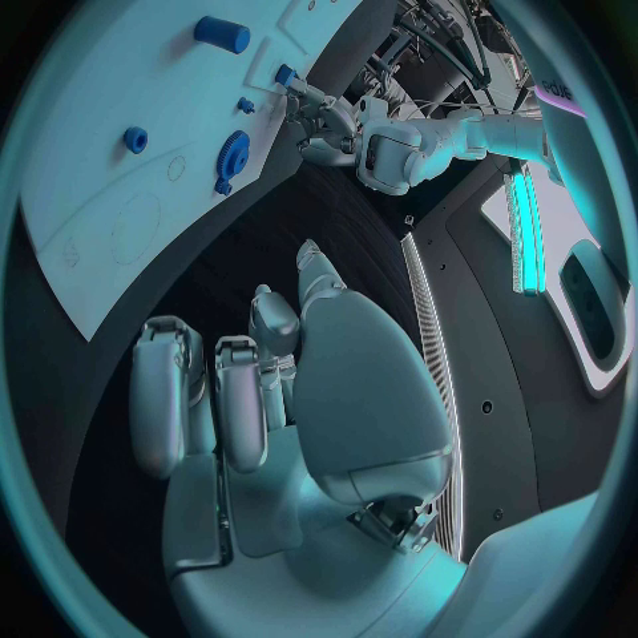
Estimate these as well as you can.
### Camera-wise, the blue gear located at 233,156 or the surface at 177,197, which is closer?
the surface at 177,197

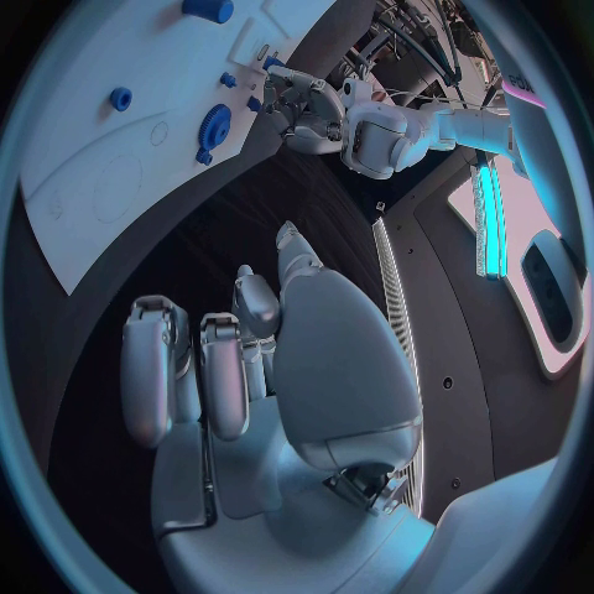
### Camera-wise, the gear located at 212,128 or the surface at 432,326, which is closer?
the gear located at 212,128

